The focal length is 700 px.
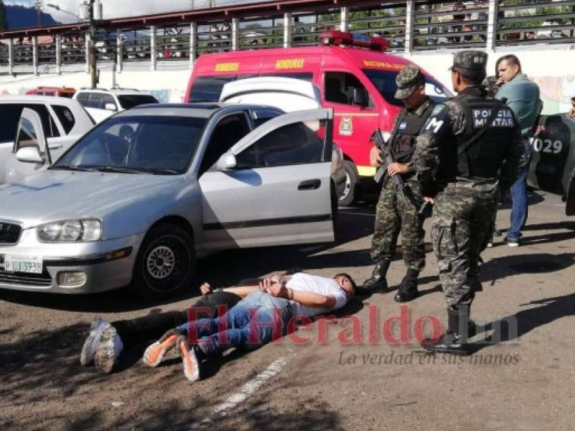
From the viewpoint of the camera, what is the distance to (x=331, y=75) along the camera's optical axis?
33.4 ft

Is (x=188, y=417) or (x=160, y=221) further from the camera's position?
(x=160, y=221)

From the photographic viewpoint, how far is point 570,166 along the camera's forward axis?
7.55 m

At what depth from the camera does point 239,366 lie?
4327 mm

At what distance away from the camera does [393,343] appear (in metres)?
4.67

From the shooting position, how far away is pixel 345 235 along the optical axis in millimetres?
8158

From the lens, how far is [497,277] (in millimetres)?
6208

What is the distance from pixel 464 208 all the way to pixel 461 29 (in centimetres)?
1779

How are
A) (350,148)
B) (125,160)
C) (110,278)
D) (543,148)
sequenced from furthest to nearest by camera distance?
(350,148) > (543,148) > (125,160) > (110,278)

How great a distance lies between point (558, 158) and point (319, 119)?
2976 millimetres

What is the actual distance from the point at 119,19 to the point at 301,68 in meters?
24.6

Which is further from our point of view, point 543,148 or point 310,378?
point 543,148

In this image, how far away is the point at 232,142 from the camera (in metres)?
6.49

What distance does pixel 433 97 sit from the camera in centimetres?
1041

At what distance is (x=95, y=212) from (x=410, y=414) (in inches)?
108

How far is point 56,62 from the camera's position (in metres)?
36.2

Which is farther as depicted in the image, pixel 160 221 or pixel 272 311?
pixel 160 221

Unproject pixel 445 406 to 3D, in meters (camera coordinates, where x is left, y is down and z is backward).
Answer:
(-0.84, 1.02, -3.72)

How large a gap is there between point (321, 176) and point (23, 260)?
2682mm

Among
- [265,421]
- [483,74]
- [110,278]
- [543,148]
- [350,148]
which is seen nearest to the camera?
[265,421]

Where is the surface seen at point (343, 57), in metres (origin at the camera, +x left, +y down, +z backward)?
(-0.81, -2.28, -10.06)

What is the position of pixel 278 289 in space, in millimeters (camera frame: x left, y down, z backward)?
(59, 491, -4638)

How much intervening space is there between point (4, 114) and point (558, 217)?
727 centimetres
